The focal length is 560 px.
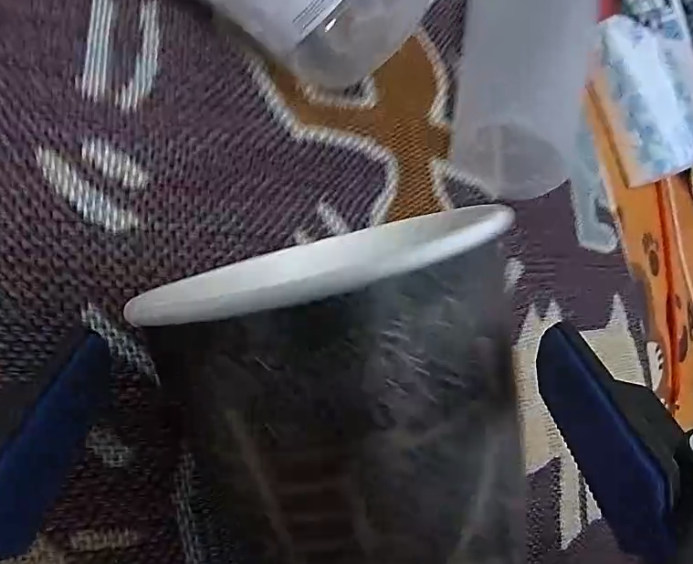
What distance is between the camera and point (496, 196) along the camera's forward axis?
269 mm

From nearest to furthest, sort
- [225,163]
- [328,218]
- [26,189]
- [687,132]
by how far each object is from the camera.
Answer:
[26,189] < [225,163] < [328,218] < [687,132]

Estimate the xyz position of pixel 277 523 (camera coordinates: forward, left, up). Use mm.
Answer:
(102, 13, -48)

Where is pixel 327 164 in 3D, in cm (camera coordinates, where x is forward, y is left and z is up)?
(19.9, 0.7, 4.2)

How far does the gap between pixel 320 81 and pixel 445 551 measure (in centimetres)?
15.5

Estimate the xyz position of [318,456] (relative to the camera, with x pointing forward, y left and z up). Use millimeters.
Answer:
(94, 5, -30)

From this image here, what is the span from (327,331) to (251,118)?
115 millimetres

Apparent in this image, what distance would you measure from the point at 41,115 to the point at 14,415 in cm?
8.9

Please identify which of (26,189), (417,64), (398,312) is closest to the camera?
(398,312)

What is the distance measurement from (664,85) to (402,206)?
1.072 ft

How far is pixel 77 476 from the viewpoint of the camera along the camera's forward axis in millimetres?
124

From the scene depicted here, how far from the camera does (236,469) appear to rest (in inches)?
4.03

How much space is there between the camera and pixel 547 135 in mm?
219

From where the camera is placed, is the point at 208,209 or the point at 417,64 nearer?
the point at 208,209

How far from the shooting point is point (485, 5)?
0.254 meters

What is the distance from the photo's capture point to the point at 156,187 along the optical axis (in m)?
0.153

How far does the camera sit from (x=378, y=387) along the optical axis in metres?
0.092

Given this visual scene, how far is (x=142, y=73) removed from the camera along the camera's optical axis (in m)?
0.156

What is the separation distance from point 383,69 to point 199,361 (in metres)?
0.178

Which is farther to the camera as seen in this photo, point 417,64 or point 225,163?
point 417,64

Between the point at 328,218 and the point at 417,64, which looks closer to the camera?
the point at 328,218

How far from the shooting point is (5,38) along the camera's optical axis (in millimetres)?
127

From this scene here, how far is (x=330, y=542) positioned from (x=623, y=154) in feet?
1.381
